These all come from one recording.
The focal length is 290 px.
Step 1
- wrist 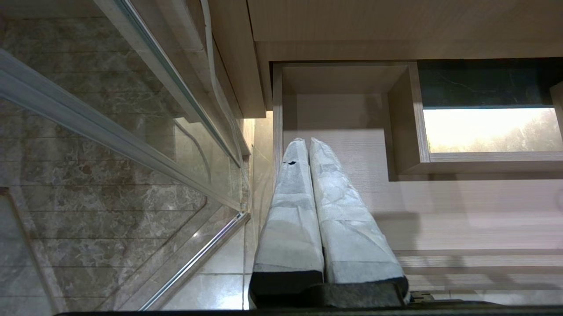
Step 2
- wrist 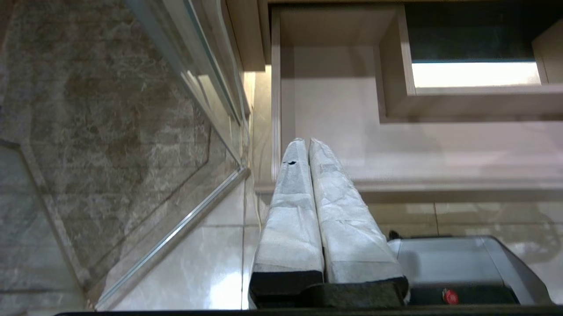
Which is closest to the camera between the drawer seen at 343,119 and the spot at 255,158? drawer seen at 343,119
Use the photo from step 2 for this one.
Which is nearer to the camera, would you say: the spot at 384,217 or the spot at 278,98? spot at 278,98
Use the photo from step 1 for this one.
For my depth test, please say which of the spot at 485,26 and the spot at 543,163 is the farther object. spot at 543,163
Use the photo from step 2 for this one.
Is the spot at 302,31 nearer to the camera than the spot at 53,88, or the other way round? spot at 302,31
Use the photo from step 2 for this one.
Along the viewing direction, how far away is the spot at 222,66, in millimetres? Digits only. 617
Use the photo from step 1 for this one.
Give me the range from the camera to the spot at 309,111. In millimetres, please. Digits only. 656
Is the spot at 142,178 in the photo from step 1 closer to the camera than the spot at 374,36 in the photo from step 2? Nope
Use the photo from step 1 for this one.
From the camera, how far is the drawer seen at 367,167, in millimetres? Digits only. 623
